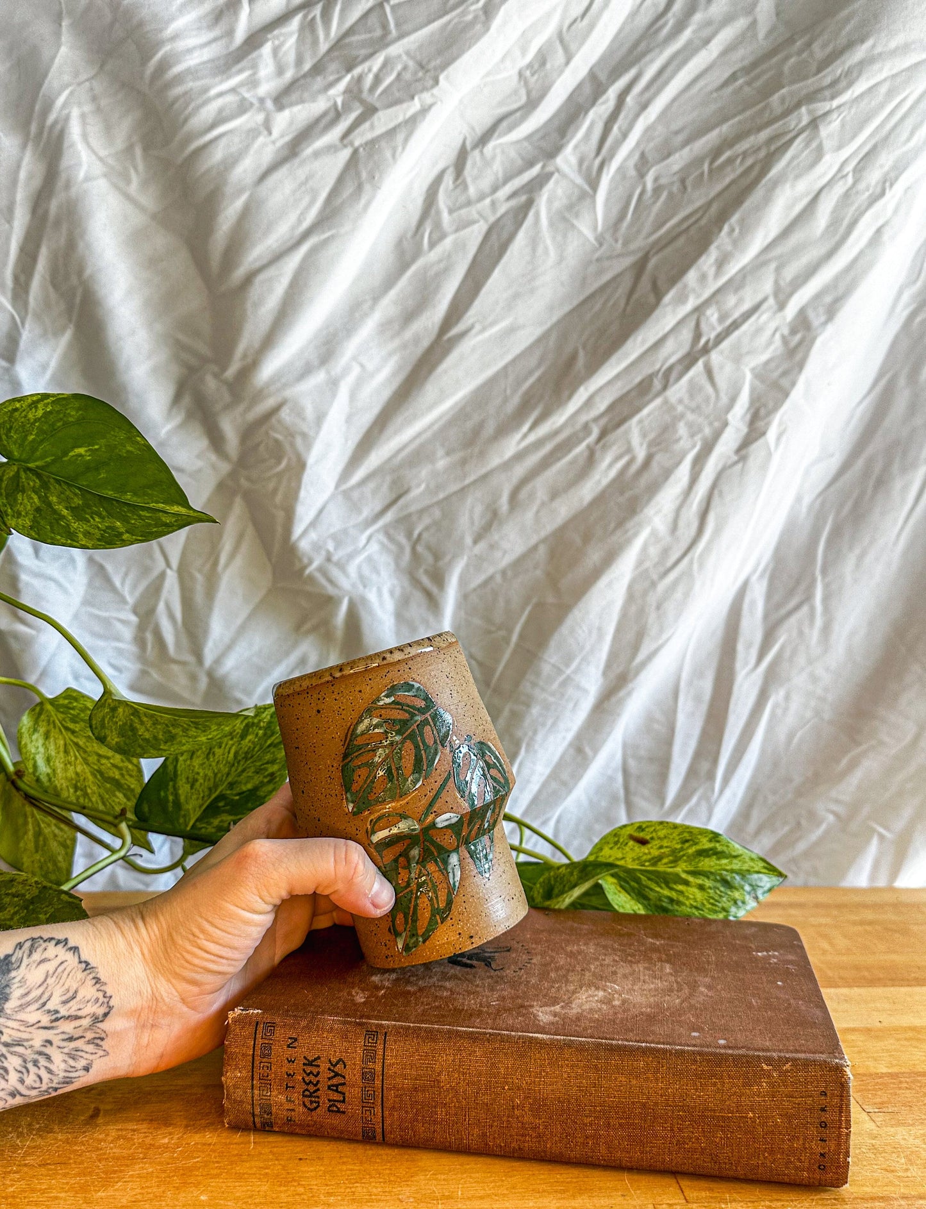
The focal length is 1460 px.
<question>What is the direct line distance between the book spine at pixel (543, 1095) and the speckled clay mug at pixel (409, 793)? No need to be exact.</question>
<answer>112 millimeters</answer>
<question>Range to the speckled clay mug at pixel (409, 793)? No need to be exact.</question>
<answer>Somewhere near 517 millimeters.</answer>
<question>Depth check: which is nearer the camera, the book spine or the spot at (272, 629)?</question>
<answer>That's the book spine.</answer>
